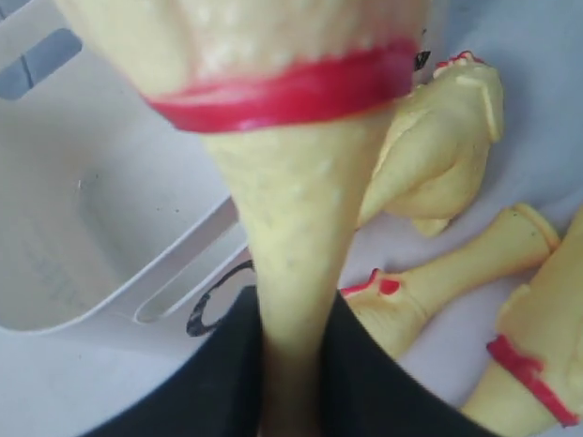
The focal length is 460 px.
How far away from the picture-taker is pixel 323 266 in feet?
0.290

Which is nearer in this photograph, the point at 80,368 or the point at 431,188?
the point at 431,188

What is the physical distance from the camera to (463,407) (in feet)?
0.864

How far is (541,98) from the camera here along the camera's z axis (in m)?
0.358

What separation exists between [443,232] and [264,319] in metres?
0.261

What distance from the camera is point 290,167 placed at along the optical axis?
0.077 metres

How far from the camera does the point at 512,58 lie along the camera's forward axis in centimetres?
38.1

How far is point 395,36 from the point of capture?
0.240 feet

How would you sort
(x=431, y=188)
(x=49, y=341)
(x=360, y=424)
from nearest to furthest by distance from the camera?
(x=360, y=424) → (x=431, y=188) → (x=49, y=341)

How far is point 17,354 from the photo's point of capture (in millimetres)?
377

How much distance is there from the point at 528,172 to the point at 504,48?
12.1 centimetres

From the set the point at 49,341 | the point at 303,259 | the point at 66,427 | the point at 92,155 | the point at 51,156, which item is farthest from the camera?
the point at 92,155

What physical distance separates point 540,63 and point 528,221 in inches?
6.49

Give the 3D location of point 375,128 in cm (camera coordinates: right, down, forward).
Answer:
(1.5, -1.6, 8.0)

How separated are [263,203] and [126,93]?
0.385m

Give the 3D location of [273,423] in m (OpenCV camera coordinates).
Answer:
(-0.004, 0.044, 0.103)

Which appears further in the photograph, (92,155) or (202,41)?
(92,155)

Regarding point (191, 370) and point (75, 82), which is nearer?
point (191, 370)

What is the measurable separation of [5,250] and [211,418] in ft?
0.879

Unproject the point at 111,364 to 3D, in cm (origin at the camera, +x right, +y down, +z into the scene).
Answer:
(-13.5, 10.9, 35.4)

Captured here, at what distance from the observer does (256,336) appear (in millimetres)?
93

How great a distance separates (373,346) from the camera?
0.293 ft

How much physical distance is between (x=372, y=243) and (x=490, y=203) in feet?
0.289
